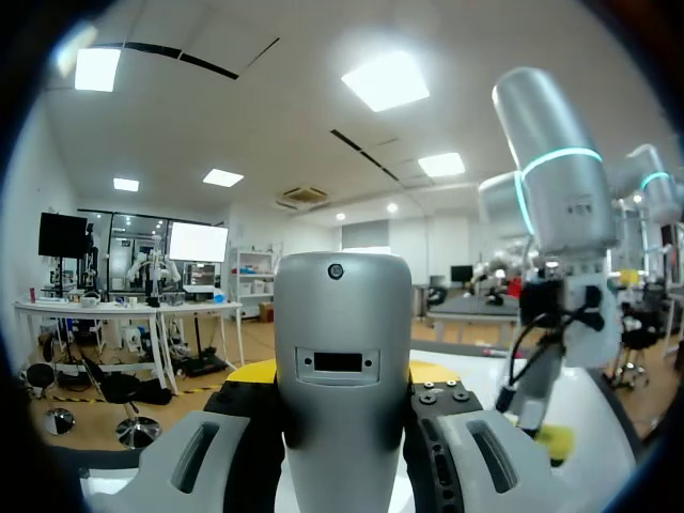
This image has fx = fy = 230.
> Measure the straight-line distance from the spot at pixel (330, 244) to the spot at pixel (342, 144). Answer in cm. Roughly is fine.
375 centimetres
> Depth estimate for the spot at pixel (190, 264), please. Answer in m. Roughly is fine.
1.79 metres
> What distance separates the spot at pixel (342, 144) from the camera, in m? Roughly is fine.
2.62 metres
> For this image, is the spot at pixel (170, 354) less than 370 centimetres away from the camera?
yep
